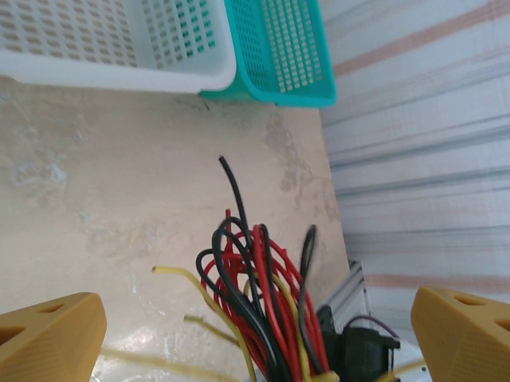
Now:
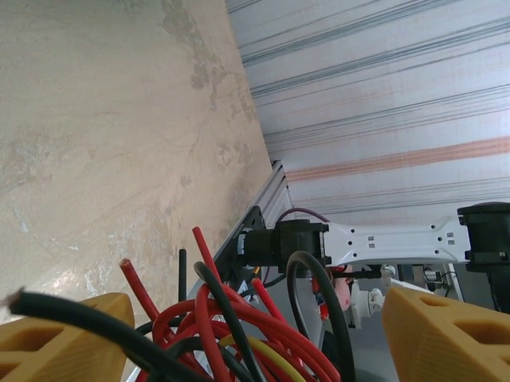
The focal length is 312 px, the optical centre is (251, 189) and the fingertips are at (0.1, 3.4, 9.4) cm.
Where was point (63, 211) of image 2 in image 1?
[162, 281]
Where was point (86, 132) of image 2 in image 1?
[191, 221]
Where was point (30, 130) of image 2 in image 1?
[155, 217]
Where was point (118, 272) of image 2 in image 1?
[189, 342]
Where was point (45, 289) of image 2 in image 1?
[134, 342]
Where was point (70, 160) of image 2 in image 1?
[175, 242]
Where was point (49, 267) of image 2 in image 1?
[142, 325]
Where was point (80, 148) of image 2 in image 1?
[184, 233]
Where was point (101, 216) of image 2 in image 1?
[188, 290]
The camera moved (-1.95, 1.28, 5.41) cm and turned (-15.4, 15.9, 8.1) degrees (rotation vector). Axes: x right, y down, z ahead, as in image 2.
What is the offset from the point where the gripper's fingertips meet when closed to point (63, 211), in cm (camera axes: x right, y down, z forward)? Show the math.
Same point in image 1: (162, 281)
Lens distortion: small, but the parallax is too slight for a reliable depth
Depth by eye ≈ 26.3 cm
Right of the camera ≈ -16.1 cm
Down from the camera ≈ 1.9 cm
From the fingertips = (right, down, depth) − fingertips = (-16.1, 1.9, 26.3) − (0.1, 3.4, 9.4) = (-16.2, -1.5, 16.9) cm
Would the fingertips close on that exact spot? no
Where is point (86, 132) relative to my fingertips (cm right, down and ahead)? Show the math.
Same point in image 1: (191, 221)
Lens distortion: small, but the parallax is too slight for a reliable depth
Depth by eye ≈ 29.3 cm
Right of the camera ≈ -15.7 cm
Down from the camera ≈ -5.4 cm
From the fingertips = (right, down, depth) − fingertips = (-15.7, -5.4, 29.3) − (0.1, 3.4, 9.4) = (-15.8, -8.8, 19.9) cm
Would the fingertips close on that exact spot? no
